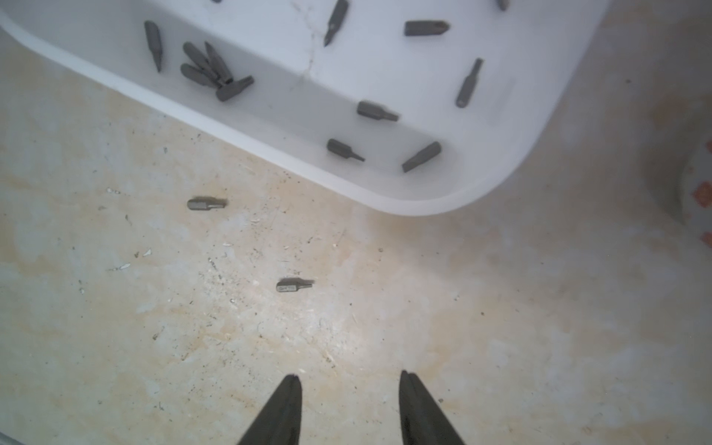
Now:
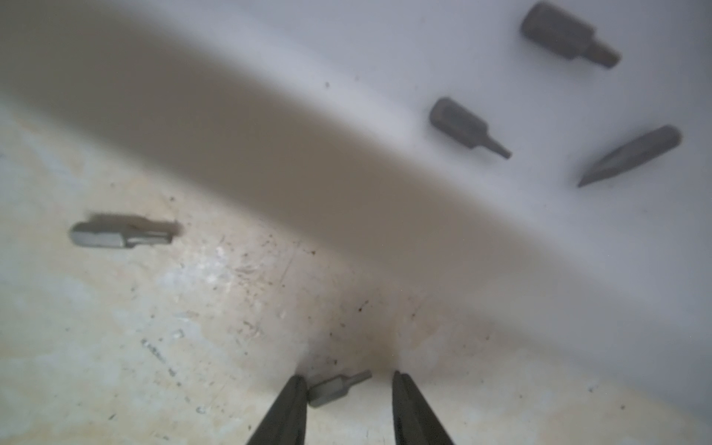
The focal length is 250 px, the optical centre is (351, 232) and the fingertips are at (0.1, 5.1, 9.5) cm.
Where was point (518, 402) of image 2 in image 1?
[408, 305]
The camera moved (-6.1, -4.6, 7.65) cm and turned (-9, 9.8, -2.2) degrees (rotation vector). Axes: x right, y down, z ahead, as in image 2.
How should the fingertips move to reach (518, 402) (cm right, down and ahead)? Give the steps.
Same point in image 1: (408, 305)
Lens distortion: small
Corrected for the turn = (408, 305) rotated by (9, -9.8, 2.2) degrees = (361, 264)
Shift in x = 361 - 518 = -157 px
Pixels from centre = 361 - 351 = 10 px
Depth = (focal length · move right - pixels from centre · move ahead) / shift = (250 · (-6.1) - 10 · 7.65) / (-157) = (-1525 - 76.5) / (-157) = -1601.5 / (-157) = 10.2 cm
Right of the camera ≈ 6.8 cm
Down from the camera ≈ 6.5 cm
Offset = (right, down, depth) - fingertips = (6.8, 6.5, 10.2) - (0.1, 5.1, 9.5) = (6.7, 1.4, 0.7) cm
Between the fingers? no
